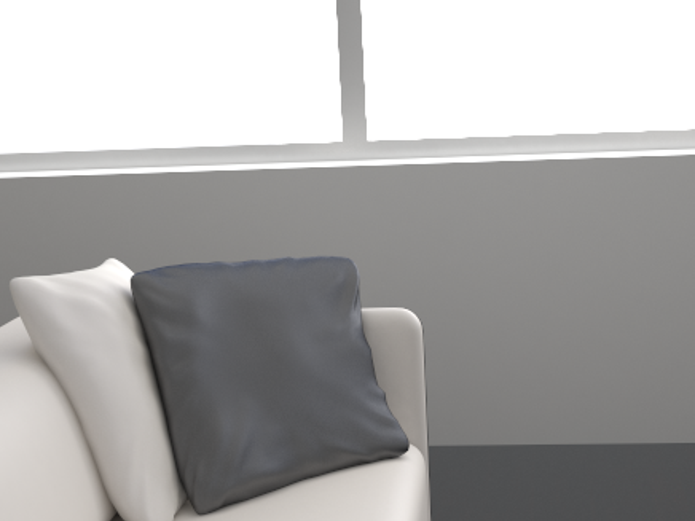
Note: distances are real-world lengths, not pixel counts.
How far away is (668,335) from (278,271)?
64.5 inches

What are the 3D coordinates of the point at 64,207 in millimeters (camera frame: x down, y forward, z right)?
(-164, 4376, -874)

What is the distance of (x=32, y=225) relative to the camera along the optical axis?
440cm

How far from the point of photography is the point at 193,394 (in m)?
2.74

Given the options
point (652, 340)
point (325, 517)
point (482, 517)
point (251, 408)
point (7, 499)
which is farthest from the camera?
point (652, 340)

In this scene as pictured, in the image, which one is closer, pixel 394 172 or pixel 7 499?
pixel 7 499

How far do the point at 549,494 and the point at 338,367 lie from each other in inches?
44.6

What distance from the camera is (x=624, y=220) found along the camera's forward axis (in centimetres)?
414

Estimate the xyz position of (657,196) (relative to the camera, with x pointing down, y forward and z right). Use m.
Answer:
(-0.19, 4.11, 0.92)

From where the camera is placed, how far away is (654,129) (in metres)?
4.30

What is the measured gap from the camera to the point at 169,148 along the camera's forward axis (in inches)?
178

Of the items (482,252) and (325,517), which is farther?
(482,252)

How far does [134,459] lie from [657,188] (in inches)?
81.2

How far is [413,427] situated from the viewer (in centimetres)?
308

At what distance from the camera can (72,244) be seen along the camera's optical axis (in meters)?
4.39

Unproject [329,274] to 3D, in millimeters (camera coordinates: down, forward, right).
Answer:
(30, 3033, -38)

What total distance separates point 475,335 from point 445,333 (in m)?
0.09

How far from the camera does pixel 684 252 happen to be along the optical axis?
4123 mm

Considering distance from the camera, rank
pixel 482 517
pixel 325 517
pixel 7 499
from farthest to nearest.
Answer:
pixel 482 517 → pixel 325 517 → pixel 7 499

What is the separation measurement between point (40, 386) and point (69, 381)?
74 mm

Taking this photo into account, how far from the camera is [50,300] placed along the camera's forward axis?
8.63 ft

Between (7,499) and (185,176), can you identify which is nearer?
(7,499)

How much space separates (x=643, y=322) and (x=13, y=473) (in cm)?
238
